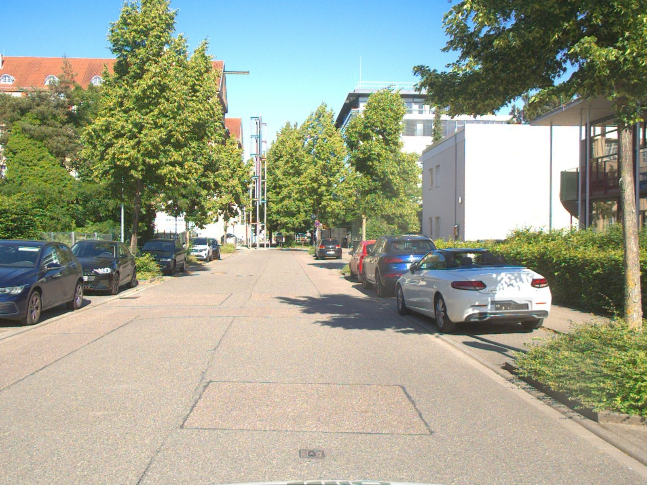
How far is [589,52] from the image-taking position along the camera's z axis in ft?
21.0

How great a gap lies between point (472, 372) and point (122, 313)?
8553 mm

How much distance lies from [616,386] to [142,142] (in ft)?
55.8

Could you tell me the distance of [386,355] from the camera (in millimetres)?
8979

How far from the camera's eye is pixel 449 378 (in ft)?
24.9

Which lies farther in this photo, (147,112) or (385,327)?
(147,112)

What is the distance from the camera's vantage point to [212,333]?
1078cm

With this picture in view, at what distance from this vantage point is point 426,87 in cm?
746

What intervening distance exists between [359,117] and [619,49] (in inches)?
943

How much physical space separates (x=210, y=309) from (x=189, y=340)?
4411mm

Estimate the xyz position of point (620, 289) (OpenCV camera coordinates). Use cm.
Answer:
(580, 88, 1292)

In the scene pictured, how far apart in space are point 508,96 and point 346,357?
3.84 metres

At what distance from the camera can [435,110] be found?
7339mm

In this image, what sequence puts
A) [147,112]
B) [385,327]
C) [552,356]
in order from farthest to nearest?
[147,112] → [385,327] → [552,356]

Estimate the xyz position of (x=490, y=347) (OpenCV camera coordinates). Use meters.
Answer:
(2.45, 1.47, 9.70)

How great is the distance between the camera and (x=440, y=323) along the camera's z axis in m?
11.5

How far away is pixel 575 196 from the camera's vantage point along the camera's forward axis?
1201 inches

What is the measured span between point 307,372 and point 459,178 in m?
36.5

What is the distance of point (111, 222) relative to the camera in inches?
1359

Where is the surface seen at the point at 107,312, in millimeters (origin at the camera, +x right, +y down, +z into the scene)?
(-4679, 1454, 14041)

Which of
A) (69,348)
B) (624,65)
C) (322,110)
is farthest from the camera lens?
(322,110)

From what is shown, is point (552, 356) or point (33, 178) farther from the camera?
point (33, 178)
